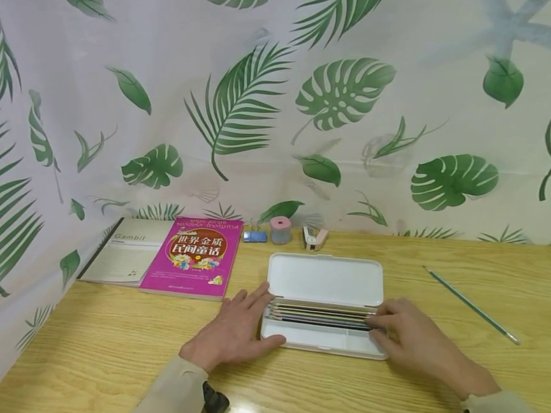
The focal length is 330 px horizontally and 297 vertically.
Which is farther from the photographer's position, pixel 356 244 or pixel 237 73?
pixel 356 244

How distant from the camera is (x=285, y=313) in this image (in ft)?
1.91

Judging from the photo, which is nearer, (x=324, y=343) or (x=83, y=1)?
(x=83, y=1)

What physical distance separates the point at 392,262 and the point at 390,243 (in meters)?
0.06

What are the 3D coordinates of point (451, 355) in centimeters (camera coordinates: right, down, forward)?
(22.1, 20.9, 45.1)

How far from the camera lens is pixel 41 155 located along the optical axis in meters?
0.42

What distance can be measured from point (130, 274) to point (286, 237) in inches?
13.15

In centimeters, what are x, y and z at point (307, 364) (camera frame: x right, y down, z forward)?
(4.8, 26.9, 52.1)

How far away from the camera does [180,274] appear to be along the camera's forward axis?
0.64m

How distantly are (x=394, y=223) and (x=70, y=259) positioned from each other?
0.67 m

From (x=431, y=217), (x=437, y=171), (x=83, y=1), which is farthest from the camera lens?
(x=431, y=217)

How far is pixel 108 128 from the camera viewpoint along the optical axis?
1.828ft

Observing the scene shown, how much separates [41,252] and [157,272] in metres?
0.23

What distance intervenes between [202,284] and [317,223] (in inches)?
11.50

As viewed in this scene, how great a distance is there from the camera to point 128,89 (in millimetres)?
509

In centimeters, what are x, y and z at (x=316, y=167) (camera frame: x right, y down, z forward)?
(7.7, -8.3, 63.6)

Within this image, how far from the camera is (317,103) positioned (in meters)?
0.53

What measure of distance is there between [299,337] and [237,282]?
0.557 ft

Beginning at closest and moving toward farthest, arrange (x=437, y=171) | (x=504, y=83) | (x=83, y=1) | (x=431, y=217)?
(x=83, y=1) → (x=504, y=83) → (x=437, y=171) → (x=431, y=217)

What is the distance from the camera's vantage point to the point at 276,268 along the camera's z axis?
63.0 cm

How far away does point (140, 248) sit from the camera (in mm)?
707

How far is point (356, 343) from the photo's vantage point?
542mm

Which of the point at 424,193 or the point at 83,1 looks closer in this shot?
the point at 83,1
